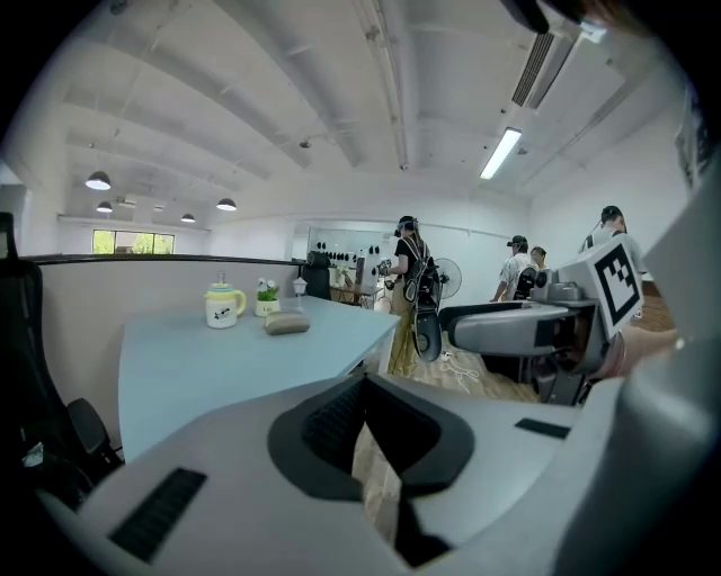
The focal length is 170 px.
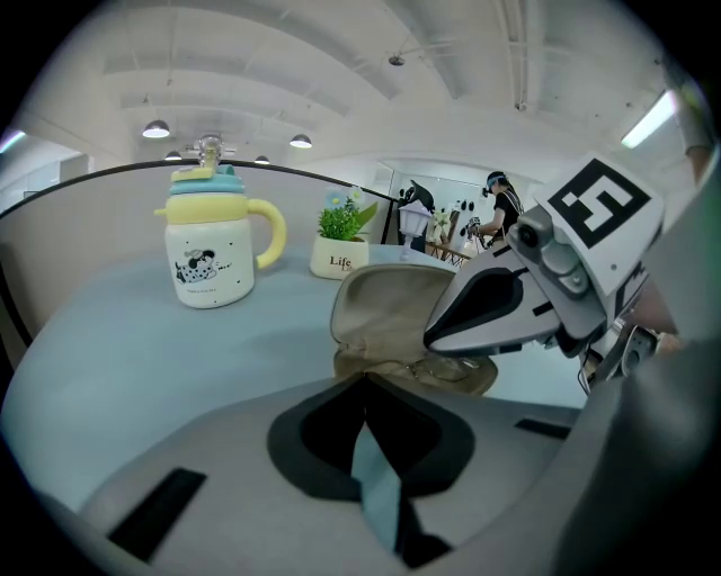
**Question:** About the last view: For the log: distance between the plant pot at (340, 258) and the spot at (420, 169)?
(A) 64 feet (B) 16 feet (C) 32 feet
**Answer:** (B)

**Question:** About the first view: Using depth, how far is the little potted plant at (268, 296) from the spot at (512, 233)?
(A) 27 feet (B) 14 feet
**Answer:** (B)

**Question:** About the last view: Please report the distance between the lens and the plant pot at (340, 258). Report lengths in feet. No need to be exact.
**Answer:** 1 foot.

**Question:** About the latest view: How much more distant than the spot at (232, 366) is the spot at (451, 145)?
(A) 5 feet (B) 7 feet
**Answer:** (B)

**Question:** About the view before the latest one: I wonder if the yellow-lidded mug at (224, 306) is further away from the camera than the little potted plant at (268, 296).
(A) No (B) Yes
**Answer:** (A)

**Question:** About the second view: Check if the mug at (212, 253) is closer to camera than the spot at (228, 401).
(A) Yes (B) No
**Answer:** (B)

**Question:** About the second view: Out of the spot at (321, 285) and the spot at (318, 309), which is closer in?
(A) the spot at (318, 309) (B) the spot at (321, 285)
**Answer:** (A)

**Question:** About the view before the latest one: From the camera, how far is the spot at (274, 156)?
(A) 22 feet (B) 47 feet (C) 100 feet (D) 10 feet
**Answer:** (D)

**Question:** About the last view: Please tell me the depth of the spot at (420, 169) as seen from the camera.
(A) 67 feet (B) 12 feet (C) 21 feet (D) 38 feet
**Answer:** (B)

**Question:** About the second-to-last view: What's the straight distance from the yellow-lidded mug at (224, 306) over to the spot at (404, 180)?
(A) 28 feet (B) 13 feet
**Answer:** (B)

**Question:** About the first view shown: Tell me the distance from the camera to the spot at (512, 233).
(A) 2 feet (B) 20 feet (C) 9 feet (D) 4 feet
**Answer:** (C)

